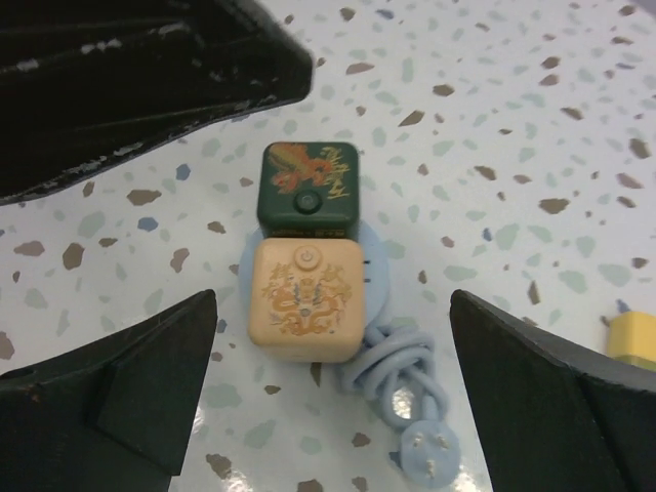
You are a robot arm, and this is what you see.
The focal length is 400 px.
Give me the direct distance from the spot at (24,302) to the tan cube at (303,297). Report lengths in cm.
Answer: 22 cm
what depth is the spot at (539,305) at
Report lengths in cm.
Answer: 29 cm
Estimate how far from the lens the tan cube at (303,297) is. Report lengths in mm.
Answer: 196 mm
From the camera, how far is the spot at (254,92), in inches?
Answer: 4 in
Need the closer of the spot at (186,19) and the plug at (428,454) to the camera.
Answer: The spot at (186,19)
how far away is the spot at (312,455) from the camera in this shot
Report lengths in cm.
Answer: 25 cm
